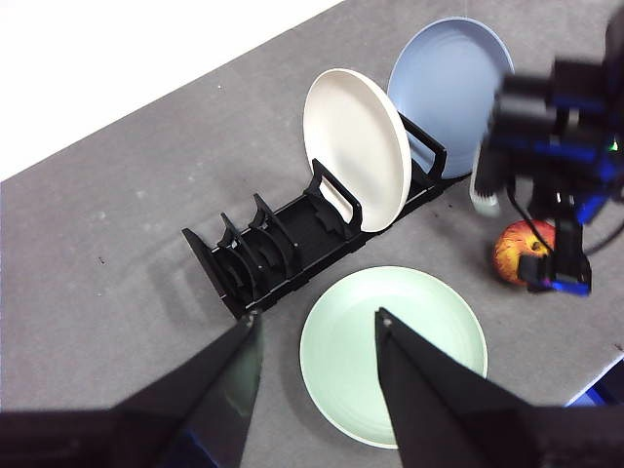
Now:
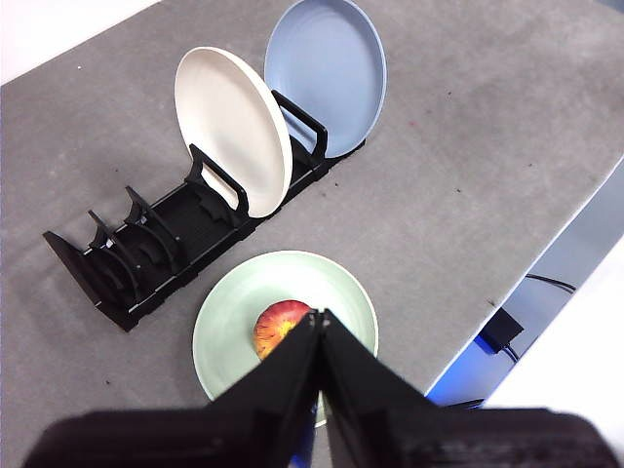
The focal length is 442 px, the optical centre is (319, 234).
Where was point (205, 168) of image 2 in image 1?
[324, 181]
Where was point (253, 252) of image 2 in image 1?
[361, 264]
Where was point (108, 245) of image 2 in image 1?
[233, 245]
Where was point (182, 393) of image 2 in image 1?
[288, 391]
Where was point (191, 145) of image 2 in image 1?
[314, 160]
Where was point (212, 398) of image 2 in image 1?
[314, 400]
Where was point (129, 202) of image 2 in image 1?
[254, 208]
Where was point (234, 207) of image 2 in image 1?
[347, 220]
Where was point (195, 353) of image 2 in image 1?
[302, 355]
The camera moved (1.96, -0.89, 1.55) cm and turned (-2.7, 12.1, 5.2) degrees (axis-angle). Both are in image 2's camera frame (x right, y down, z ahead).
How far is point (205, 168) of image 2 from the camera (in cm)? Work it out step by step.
In image 1: (324, 181)
Lens distortion: small
With the camera's turn undone = (324, 181) rotated by (2.7, -12.1, -5.2) degrees = (223, 162)
Shift in x = 223 - 205 = 18 px
Pixels from centre = 223 - 319 = -96 px
Depth = (focal length * move right - pixels from centre * move ahead) / shift = (442 * 1.96 - (-96) * 1.55) / 18 = (866.32 - (-148.8)) / 18 = 1015.12 / 18 = 56.4 cm
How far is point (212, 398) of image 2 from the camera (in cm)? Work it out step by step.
In image 1: (314, 400)
Lens distortion: small
With the camera's turn undone = (314, 400) rotated by (2.7, -12.1, -5.2) degrees = (234, 384)
Shift in x = 234 - 212 = 22 px
Pixels from centre = 234 - 319 = -85 px
Depth = (focal length * move right - pixels from centre * move ahead) / shift = (442 * 1.96 - (-85) * 1.55) / 22 = (866.32 - (-131.75)) / 22 = 998.07 / 22 = 45.4 cm
